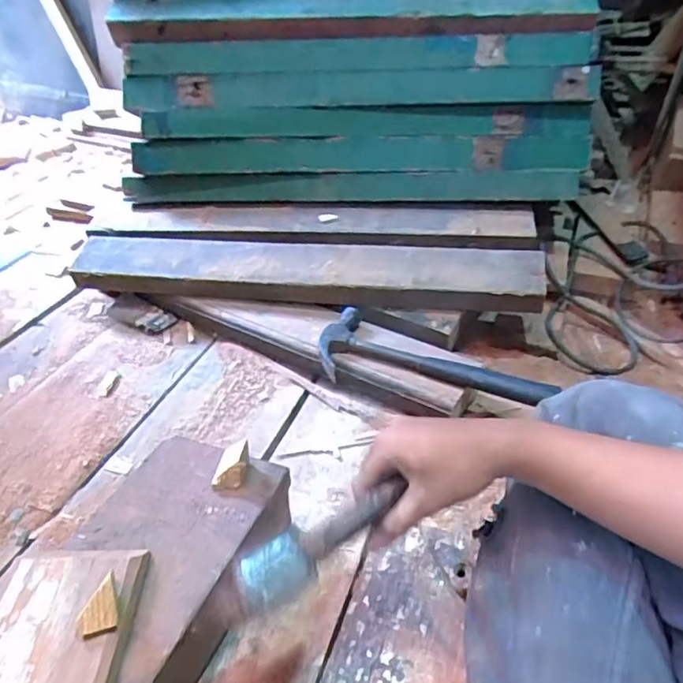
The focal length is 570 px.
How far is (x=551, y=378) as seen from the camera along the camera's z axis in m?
0.845

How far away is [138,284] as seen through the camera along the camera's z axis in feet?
3.112

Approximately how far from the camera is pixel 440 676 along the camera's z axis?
1.612ft

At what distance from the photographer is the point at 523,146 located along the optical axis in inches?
36.25

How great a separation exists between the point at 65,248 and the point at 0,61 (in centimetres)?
112.1

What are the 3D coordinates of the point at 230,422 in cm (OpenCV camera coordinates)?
(-15.0, 11.0, 76.9)

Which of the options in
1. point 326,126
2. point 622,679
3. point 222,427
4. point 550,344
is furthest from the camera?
point 326,126

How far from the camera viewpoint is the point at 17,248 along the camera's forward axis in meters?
1.216

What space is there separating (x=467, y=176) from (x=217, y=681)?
2.559ft

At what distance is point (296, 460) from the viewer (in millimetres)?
702

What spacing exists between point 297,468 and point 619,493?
41.6cm

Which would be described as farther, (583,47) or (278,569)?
(583,47)

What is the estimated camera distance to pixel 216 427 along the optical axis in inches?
29.97

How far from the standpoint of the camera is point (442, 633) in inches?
20.63

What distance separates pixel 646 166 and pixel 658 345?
25.44 inches

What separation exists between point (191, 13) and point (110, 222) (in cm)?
40.0

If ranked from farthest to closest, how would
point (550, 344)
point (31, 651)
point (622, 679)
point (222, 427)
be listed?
point (550, 344)
point (222, 427)
point (31, 651)
point (622, 679)

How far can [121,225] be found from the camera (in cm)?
105.7

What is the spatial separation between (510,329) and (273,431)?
1.346 ft

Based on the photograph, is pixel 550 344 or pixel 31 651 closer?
pixel 31 651

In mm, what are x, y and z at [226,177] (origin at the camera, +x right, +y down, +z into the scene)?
(-201, -287, 994)

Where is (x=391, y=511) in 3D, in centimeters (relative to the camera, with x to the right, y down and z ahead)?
(3.7, 12.7, 42.4)

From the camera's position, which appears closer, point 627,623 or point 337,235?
point 627,623
